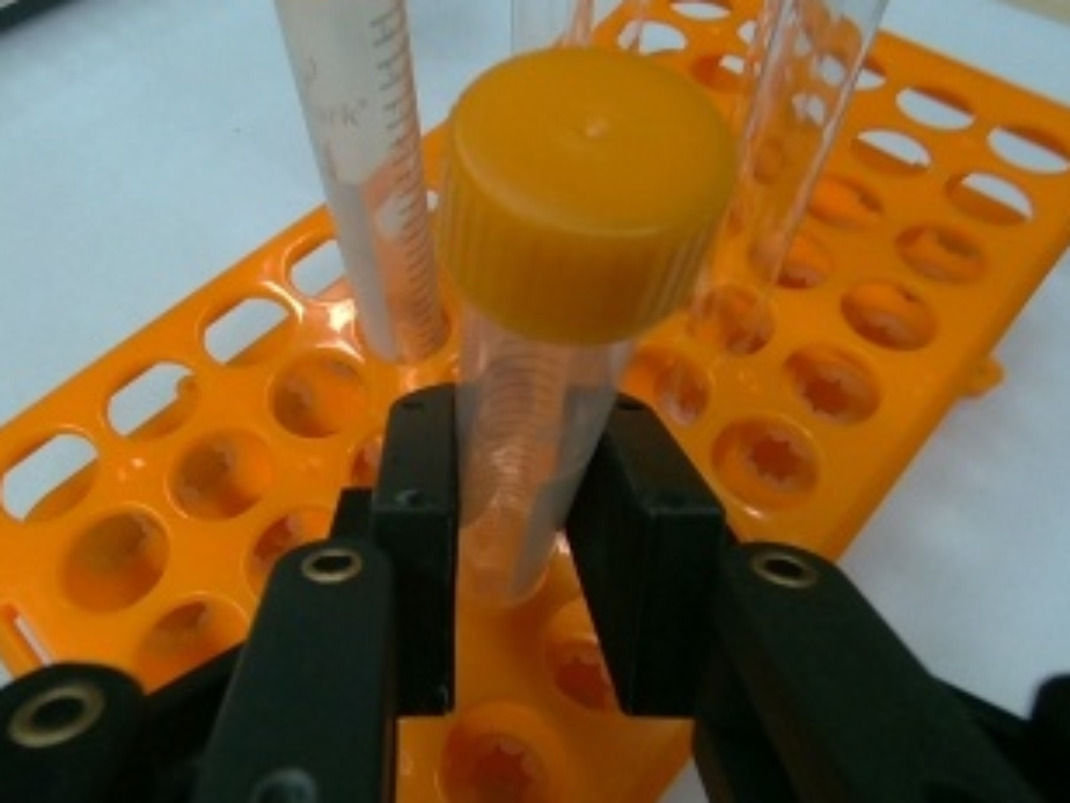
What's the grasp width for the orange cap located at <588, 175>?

1.8 centimetres

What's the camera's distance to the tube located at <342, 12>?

8.7 centimetres

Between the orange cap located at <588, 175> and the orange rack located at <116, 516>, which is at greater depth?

the orange rack

